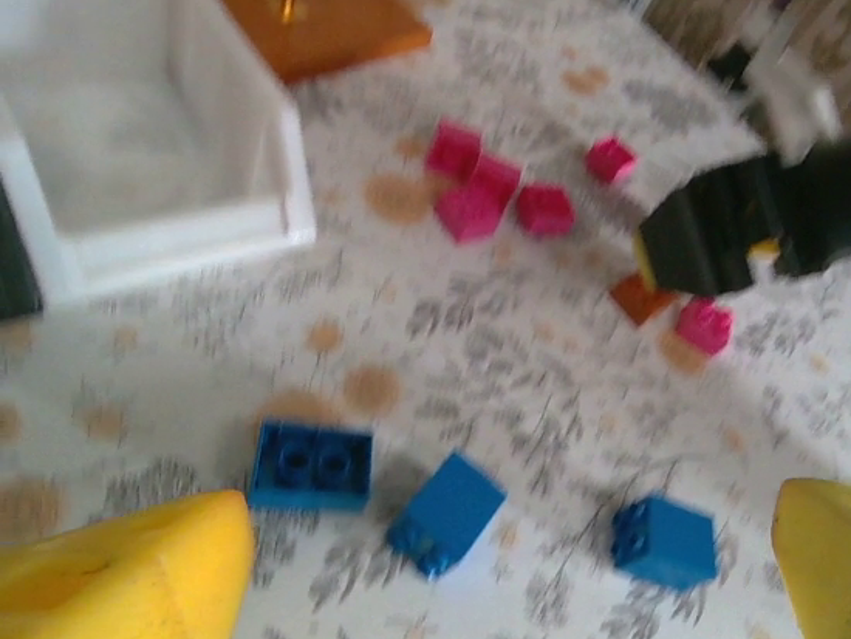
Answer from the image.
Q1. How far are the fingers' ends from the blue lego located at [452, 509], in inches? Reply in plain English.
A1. The distance separating the blue lego located at [452, 509] from the fingertips is 6.7 in.

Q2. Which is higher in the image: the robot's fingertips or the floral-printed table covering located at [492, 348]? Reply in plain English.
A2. The floral-printed table covering located at [492, 348] is higher in the image.

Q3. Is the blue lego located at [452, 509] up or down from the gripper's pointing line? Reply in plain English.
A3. To aim directly at the blue lego located at [452, 509], the end effector must shift, in its own frame, down.

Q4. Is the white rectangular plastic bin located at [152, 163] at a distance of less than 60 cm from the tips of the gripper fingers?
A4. Yes

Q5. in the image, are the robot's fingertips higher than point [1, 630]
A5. Yes.

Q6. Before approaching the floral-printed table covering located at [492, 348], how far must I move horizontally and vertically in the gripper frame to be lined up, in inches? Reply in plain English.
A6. To line the gripper up with the floral-printed table covering located at [492, 348] in its own frame, it should move 0.3 in to the left and 4.4 in down.

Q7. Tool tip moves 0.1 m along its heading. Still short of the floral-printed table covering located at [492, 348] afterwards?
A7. Yes

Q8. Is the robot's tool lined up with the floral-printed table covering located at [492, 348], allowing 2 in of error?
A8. No

